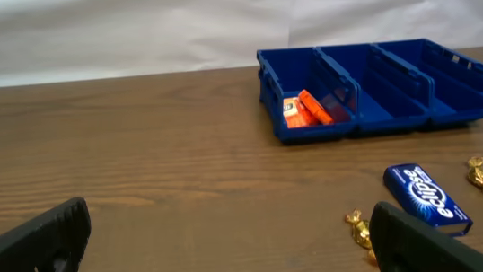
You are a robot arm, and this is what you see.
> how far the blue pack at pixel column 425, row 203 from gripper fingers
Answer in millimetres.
Distance is 270mm.
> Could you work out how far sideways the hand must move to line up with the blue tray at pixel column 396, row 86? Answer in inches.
From here, 9.2in to the right.
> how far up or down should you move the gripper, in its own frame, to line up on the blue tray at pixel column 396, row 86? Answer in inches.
Go 3.4in down.
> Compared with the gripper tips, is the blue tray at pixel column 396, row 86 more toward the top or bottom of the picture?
The blue tray at pixel column 396, row 86 is nearer the top of the picture than the gripper tips.
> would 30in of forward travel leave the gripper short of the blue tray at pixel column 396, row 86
no
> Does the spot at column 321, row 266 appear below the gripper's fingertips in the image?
Yes.
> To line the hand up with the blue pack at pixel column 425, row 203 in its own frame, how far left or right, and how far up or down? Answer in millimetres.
It's 185mm to the right and 128mm down.
